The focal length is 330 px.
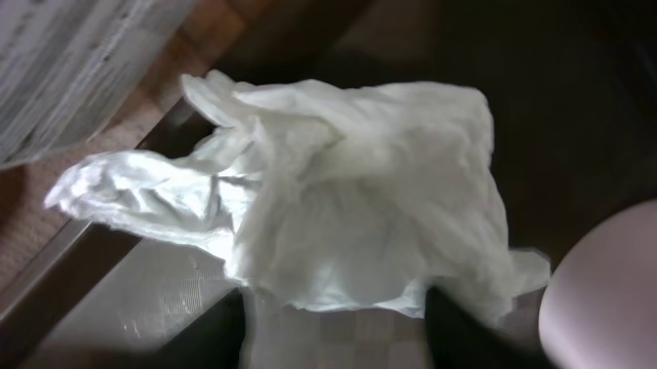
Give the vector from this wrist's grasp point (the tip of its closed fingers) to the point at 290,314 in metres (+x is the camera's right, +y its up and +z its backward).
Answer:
(-0.013, -0.009, -0.015)

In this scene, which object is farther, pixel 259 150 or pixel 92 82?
pixel 259 150

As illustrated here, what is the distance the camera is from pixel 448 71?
0.296 ft

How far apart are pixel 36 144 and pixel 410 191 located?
7.8 cm

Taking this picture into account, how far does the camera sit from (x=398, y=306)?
0.304 ft

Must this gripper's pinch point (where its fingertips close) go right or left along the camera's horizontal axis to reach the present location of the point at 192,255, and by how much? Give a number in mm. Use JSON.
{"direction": "left", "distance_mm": 41}

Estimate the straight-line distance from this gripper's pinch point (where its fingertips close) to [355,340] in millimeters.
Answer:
30

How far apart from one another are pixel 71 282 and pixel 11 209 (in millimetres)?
27

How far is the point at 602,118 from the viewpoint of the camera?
0.317 ft

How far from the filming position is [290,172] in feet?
0.272

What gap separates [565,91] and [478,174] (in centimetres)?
3.8

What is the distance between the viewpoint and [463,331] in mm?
68

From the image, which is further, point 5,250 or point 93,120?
point 5,250

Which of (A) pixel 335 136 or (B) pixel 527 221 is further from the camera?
(B) pixel 527 221

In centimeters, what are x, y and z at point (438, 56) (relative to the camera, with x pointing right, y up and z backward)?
(2.9, 3.5, -8.9)

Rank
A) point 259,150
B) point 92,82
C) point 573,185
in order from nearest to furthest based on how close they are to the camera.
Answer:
1. point 92,82
2. point 259,150
3. point 573,185

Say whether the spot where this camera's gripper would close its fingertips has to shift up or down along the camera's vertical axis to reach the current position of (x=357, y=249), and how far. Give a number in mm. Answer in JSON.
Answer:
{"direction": "up", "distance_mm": 17}

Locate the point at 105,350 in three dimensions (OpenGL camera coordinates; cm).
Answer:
(-7.5, -5.5, -10.9)

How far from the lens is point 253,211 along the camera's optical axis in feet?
0.273

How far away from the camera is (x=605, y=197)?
0.104m

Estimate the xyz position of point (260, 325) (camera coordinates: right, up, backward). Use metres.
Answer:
(-0.024, -0.047, -0.110)

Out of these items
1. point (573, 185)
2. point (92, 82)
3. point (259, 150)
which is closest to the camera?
point (92, 82)

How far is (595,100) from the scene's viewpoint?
0.312ft

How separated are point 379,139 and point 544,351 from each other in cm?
10.3

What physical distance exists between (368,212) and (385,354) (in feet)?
0.204

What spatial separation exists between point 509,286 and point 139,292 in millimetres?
111

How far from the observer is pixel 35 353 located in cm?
10.8
